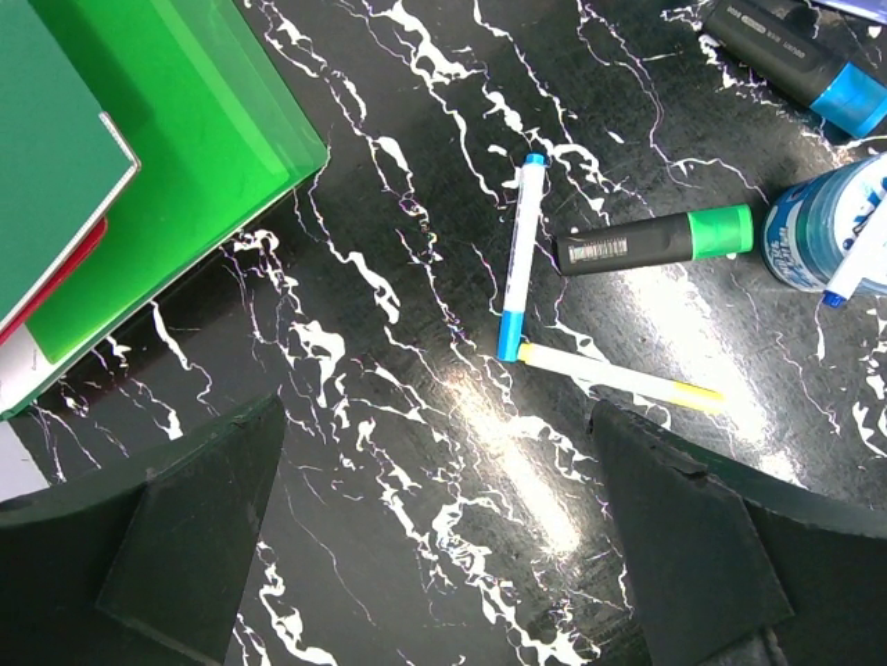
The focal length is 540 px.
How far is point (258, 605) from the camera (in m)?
0.38
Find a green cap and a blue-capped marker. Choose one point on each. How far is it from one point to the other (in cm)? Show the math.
Green cap: pixel (722, 232), depth ~ 29.6 cm
Blue-capped marker: pixel (531, 183), depth ~ 31.7 cm
Difference in the image plane ~ 10.7 cm
Depth difference = 31.7 - 29.6 = 2.1 cm
Total distance = sqrt(difference in the image plane**2 + depth difference**2) = sqrt(10.7**2 + 2.1**2) = 10.9 cm
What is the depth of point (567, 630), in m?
0.35
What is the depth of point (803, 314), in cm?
30.9
